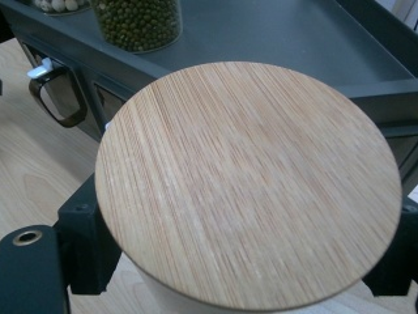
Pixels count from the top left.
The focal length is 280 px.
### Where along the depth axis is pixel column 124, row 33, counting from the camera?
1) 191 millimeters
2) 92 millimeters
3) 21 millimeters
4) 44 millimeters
1

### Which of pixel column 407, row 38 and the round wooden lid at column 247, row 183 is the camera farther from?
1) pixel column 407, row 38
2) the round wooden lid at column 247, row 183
1

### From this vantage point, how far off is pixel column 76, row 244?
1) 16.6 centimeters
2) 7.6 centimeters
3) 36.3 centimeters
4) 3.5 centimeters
2

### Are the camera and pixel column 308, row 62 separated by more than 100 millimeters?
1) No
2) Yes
2

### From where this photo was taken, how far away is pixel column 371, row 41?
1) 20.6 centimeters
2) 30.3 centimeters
1

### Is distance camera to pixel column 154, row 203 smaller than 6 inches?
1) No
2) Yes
2

